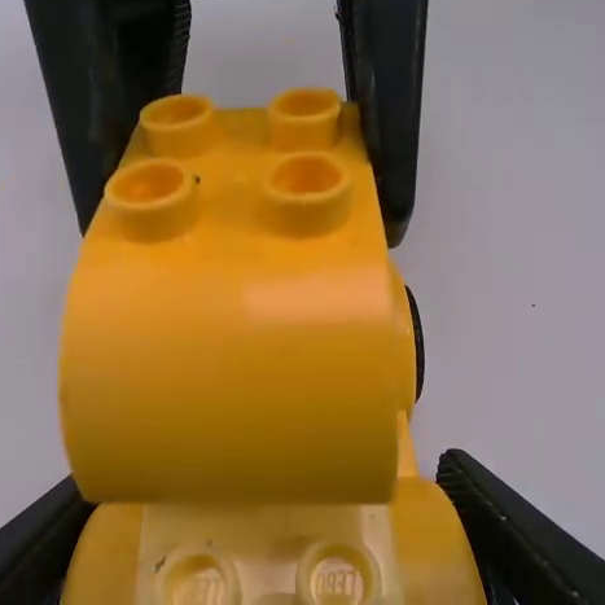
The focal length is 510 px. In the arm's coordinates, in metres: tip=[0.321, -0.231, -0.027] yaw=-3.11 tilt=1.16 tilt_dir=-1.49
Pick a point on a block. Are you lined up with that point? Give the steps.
Block: at (232, 371)
Going straight down, the gripper lands at: (277, 482)
Gap right in the picture: about 0.002 m
Gap up in the picture: about -0.007 m, after correcting for the viewing angle (in raw pixels, the point is above the landing spot)
Picture right, in the arm's axes = (cos(yaw), sin(yaw)) = (cos(-3.11), sin(-3.11)) = (-1.000, -0.032)
Picture up, in the arm's axes = (-sin(yaw), cos(yaw)) = (0.032, -1.000)
Move = gap right * picture right + gap up * picture up = 0.002 * (-1.000, -0.032) + (-0.007) * (0.032, -1.000) = (-0.002, 0.007) m
Target = tip + move = (0.321, -0.231) + (-0.002, 0.007) = (0.319, -0.224) m
Distance to move = sqrt((-0.002)^2 + 0.007^2) = 0.007 m
Lined up (within 0.02 m)? 0.007 < 0.02, so yes
